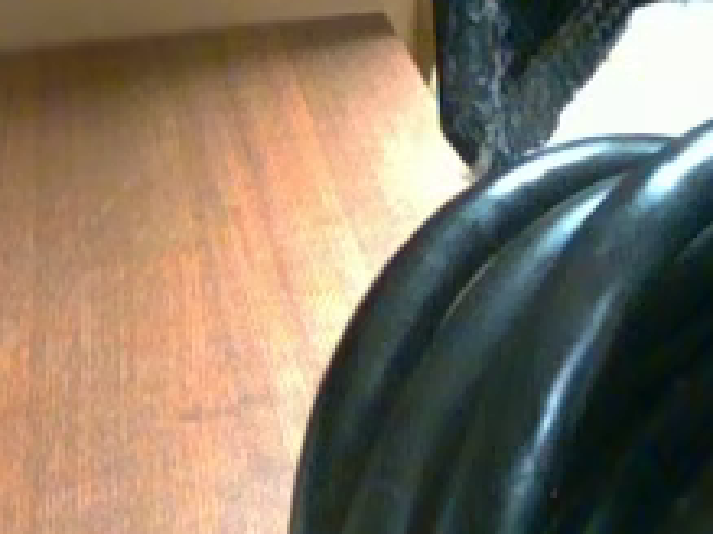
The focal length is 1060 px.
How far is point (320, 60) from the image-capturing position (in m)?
0.831

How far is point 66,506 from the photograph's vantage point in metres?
0.498

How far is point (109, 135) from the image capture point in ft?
2.454

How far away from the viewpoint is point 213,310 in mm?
601

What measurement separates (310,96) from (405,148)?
0.099m

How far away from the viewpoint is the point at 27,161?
2.374 ft

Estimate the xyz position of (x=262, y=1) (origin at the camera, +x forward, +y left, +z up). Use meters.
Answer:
(0.867, 0.076, 0.216)

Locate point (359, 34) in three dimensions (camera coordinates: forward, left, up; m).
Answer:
(0.861, -0.004, 0.189)

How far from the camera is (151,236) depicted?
25.86 inches

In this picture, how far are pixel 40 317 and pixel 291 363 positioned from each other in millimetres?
145

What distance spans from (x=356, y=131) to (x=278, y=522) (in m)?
0.338

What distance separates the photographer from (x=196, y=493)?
1.648 ft

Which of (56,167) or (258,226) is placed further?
(56,167)

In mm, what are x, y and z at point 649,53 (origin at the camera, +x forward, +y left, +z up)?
(2606, -738, 536)

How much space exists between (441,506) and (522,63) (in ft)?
0.406

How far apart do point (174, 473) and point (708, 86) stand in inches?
88.56

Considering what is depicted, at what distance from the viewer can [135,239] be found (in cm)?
65.4

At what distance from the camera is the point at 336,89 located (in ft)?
2.606

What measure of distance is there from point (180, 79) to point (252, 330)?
28.8 centimetres
